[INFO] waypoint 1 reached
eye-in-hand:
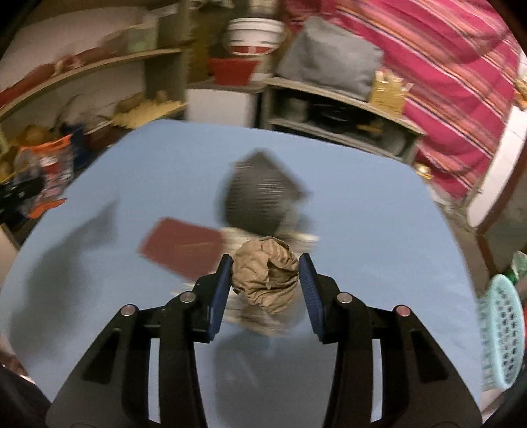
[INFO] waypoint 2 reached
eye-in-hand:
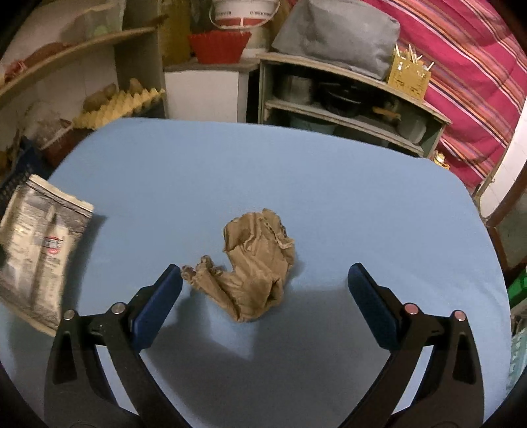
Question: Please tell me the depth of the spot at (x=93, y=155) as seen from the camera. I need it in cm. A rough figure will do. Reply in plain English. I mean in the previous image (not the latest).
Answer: The estimated depth of the spot at (x=93, y=155) from the camera is 46 cm.

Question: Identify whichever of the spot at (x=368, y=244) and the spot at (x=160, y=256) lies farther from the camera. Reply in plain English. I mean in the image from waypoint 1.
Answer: Looking at the spot at (x=368, y=244) and the spot at (x=160, y=256), the one further back is the spot at (x=368, y=244).

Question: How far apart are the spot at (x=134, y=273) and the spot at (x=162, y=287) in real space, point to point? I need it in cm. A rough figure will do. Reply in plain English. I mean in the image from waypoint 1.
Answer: The estimated distance from the spot at (x=162, y=287) to the spot at (x=134, y=273) is 4 cm.

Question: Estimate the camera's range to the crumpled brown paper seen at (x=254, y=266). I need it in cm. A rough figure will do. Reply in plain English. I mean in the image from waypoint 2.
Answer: The range from the camera to the crumpled brown paper seen at (x=254, y=266) is 10 cm.

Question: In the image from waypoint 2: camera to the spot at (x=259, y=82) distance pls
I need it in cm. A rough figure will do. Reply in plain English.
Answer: The depth at the spot at (x=259, y=82) is 66 cm.

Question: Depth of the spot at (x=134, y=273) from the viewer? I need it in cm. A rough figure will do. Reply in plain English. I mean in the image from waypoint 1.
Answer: From the lens, the spot at (x=134, y=273) is about 17 cm away.

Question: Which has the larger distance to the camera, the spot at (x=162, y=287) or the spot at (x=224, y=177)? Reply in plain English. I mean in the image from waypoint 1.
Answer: From the camera's viewpoint, the farther of the spot at (x=162, y=287) and the spot at (x=224, y=177) is the spot at (x=224, y=177).

